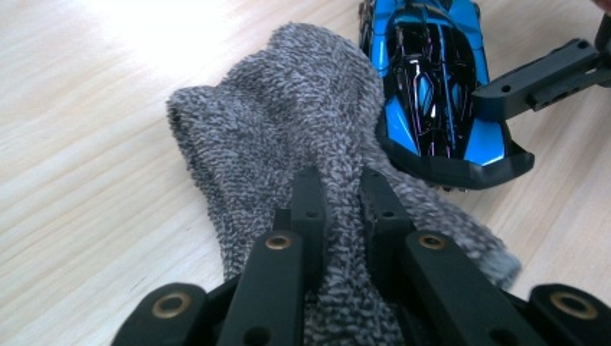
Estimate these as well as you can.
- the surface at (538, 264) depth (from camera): 0.141 meters
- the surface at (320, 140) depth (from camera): 0.094 meters
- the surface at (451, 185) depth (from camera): 0.120 meters
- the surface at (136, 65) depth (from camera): 0.173 meters
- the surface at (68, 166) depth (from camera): 0.145 meters
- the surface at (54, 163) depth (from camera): 0.145 meters
